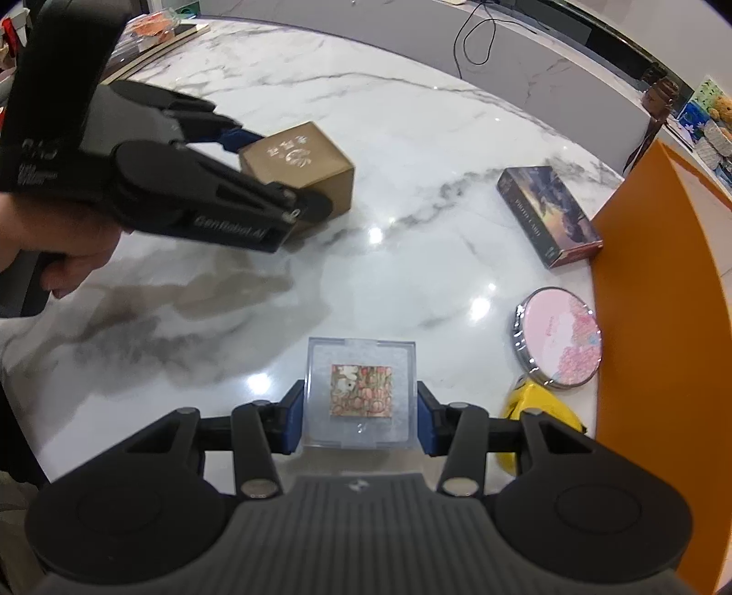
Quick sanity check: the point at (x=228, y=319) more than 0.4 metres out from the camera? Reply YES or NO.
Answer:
NO.
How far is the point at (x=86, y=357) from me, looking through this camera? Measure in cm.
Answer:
17.2
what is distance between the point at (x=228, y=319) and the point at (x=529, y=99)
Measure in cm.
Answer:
128.8
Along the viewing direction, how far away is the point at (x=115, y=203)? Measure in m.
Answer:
0.096
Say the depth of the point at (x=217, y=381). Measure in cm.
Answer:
18.0
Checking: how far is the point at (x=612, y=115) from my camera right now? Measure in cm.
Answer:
79.4
